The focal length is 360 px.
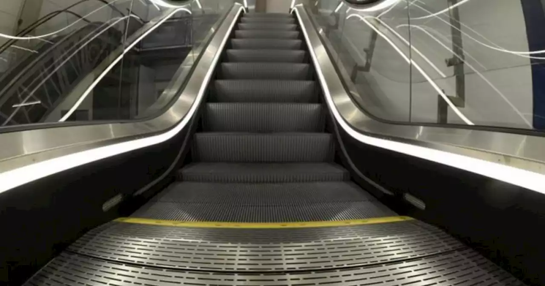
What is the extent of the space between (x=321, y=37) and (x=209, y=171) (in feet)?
10.3

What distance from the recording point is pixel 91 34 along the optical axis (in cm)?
367

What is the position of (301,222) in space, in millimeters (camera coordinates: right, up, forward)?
(162, -450, 2006)

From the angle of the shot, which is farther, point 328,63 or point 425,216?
point 328,63

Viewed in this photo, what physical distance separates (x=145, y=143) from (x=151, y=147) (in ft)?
0.37

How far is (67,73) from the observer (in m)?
3.32

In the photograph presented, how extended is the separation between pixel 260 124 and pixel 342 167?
1.05 meters

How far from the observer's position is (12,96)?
2.67m

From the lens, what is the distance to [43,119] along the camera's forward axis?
2482 mm

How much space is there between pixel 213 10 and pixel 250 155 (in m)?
4.28

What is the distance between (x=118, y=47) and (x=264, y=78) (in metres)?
1.79

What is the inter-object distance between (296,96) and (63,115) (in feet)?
7.90

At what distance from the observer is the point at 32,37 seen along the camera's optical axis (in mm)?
3021

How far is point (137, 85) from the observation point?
10.5ft

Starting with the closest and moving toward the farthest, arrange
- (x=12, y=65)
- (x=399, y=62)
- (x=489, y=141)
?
(x=489, y=141)
(x=12, y=65)
(x=399, y=62)

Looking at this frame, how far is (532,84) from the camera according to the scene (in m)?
2.21

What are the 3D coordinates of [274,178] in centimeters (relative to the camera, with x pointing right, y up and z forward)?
(2, -29, 286)

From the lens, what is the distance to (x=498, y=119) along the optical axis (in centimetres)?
207

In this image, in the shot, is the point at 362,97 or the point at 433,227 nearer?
the point at 433,227

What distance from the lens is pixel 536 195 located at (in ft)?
4.02

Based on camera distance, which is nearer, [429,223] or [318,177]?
[429,223]

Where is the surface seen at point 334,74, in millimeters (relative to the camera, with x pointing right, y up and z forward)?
(680, 750, 3904)

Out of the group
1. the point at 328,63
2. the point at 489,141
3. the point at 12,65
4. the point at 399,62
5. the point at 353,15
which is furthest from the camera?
the point at 353,15
